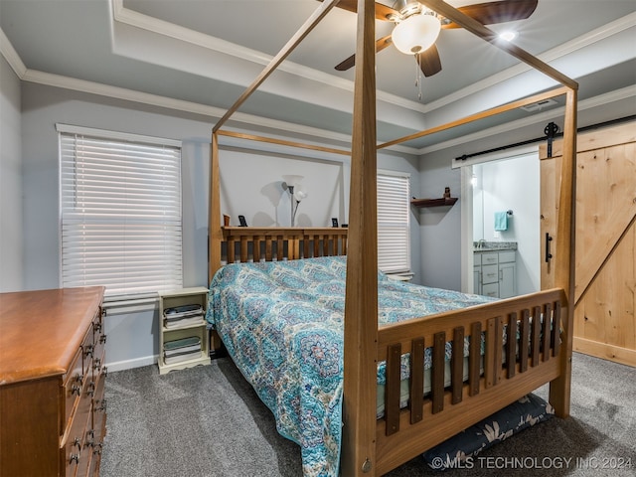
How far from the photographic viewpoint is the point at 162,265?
2.80 m

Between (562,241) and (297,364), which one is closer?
(297,364)

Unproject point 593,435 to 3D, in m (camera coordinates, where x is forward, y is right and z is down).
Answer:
(1.73, 1.55, 1.11)

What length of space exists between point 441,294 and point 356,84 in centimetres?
184

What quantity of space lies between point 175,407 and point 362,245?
6.06ft

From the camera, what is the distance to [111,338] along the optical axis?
2.59 m

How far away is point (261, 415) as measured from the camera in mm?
1954

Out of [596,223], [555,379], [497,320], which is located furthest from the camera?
[596,223]

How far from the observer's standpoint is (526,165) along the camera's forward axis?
182 inches

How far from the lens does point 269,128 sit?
11.1 feet

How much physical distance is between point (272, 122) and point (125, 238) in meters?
1.86

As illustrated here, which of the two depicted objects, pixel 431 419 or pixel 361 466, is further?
pixel 431 419

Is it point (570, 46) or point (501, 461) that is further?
point (570, 46)

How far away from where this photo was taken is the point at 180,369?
2.62 metres

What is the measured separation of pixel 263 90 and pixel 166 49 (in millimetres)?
796

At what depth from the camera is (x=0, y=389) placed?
66cm

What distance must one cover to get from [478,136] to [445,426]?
3.50m

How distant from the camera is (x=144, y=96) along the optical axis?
2695 millimetres

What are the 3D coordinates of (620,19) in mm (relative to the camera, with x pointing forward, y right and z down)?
(2246, 2211, -1601)

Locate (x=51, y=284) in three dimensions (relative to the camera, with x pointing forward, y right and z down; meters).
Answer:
(2.38, -2.06, 0.36)

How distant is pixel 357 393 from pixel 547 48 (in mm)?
3254

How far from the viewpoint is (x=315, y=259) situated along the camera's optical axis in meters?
3.12

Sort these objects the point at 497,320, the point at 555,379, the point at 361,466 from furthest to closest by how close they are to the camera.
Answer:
the point at 555,379
the point at 497,320
the point at 361,466
